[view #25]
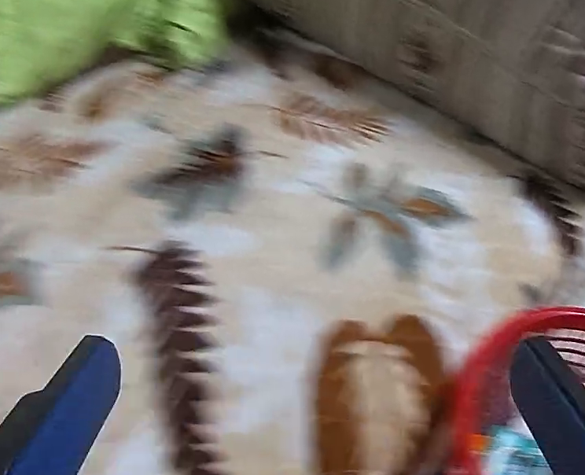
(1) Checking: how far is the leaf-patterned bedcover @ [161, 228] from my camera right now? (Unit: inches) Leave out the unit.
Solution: 16.0
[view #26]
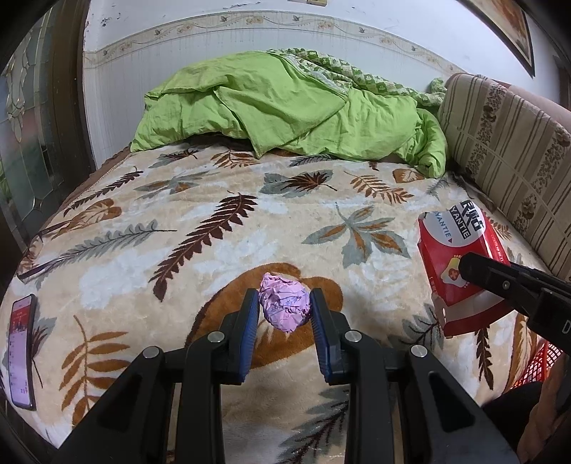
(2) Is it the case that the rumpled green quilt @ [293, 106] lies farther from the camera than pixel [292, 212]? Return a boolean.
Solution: True
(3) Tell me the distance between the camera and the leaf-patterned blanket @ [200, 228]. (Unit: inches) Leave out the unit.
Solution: 11.5
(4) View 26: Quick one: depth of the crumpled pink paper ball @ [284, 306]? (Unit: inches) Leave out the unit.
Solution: 3.9
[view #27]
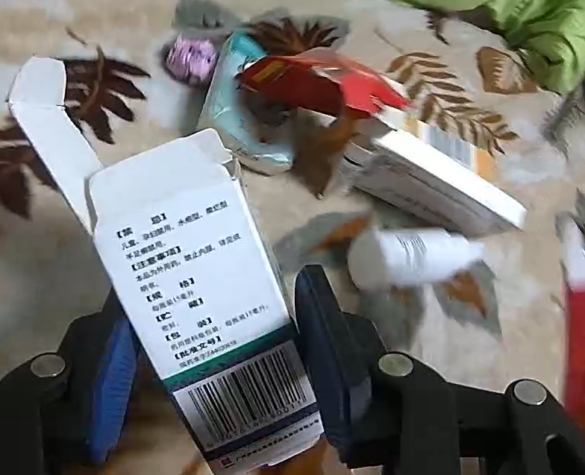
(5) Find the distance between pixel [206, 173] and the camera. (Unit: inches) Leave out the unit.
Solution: 3.9
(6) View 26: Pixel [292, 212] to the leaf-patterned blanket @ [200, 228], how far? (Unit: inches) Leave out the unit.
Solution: 5.6
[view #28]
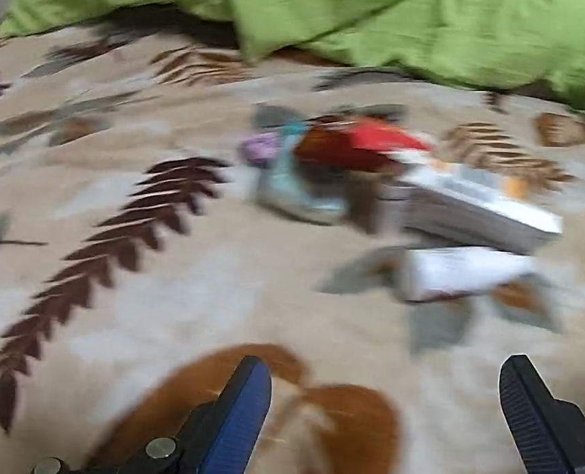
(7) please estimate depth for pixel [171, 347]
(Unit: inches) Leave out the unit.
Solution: 7.8
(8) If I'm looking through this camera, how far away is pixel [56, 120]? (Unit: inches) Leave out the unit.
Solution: 13.6
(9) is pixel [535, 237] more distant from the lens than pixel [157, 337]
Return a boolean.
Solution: True
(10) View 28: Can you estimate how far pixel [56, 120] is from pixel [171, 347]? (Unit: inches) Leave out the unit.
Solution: 10.9
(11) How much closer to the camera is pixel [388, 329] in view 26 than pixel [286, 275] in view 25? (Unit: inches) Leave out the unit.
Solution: 7.1
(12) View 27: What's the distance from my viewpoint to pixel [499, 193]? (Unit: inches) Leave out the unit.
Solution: 9.8
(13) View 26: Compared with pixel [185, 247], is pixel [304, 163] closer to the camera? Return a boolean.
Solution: False
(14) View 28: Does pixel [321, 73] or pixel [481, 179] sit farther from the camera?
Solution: pixel [321, 73]
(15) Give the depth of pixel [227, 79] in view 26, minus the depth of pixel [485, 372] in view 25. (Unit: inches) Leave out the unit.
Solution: 6.6
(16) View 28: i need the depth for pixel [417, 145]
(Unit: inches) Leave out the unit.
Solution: 10.0
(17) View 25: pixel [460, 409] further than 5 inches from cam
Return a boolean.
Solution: True
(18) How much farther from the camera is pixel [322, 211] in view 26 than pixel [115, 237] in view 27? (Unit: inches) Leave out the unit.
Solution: 10.4
